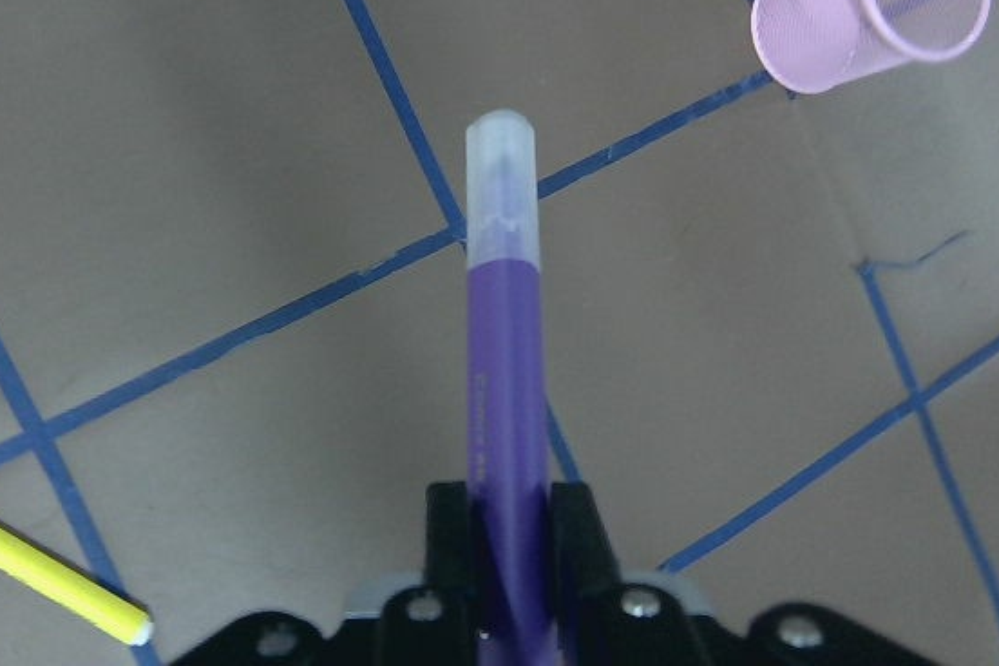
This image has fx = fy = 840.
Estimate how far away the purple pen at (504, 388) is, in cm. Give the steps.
Actual size ≈ 1.4 cm
Opposite edges: (469, 390), (544, 387)
Size in the image = √((544 - 469)² + (390 - 387)²) = 75 px
Distance = focal length · actual size / size in the image = 840 · 1.4 / 75 = 15.7 cm
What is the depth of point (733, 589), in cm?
53.7
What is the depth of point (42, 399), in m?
0.417
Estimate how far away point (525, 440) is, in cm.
15.2
